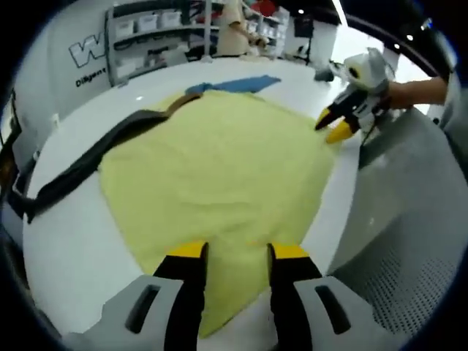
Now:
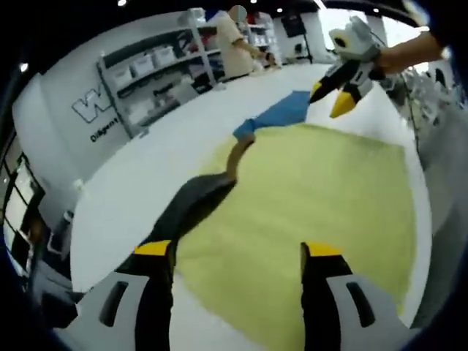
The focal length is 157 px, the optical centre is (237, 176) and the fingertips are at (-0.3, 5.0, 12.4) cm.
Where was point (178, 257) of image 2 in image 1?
[103, 159]
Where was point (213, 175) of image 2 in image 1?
[154, 111]
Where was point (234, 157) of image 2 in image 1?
[176, 104]
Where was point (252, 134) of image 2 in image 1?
[202, 92]
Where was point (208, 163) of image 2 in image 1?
[155, 104]
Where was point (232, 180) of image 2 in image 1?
[165, 116]
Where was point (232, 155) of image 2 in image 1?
[176, 103]
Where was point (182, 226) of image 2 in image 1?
[115, 140]
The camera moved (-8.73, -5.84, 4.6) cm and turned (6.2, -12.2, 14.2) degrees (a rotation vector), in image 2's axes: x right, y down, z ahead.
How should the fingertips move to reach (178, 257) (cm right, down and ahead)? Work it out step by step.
Same point in image 1: (103, 159)
Lens distortion: too large to triangulate
Depth by eye ≈ 16.8 cm
Right of the camera ≈ -7.4 cm
Down from the camera ≈ 10.3 cm
Offset = (right, down, depth) - fingertips = (-7.4, 10.3, 16.8) - (-0.3, 5.0, 12.4) = (-7.1, 5.3, 4.4) cm
Would closing now pinch that exact spot? no
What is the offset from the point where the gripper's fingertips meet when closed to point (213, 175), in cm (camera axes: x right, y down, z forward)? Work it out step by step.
Same point in image 1: (154, 111)
Lens distortion: too large to triangulate
Depth by eye ≈ 24.9 cm
Right of the camera ≈ -3.8 cm
Down from the camera ≈ 0.0 cm
Offset = (right, down, depth) - fingertips = (-3.8, 0.0, 24.9) - (-0.3, 5.0, 12.4) = (-3.5, -5.0, 12.5) cm
Would closing now pinch that exact spot? no
